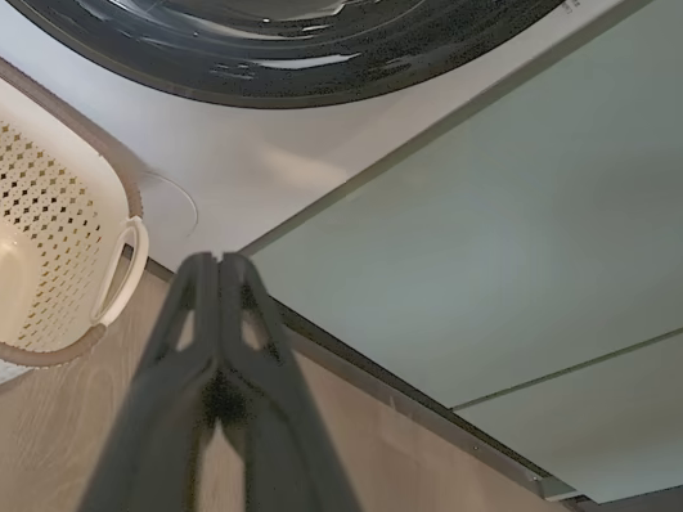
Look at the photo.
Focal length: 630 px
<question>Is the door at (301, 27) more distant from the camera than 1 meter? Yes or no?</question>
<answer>No</answer>
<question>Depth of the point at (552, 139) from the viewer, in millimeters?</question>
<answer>539 millimeters</answer>
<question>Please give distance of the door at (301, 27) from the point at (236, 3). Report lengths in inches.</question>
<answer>1.9 inches</answer>
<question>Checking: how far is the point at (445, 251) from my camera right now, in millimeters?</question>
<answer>655 millimeters</answer>
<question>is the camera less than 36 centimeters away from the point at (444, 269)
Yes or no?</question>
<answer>No</answer>
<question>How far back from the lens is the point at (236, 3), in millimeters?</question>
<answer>405 millimeters</answer>
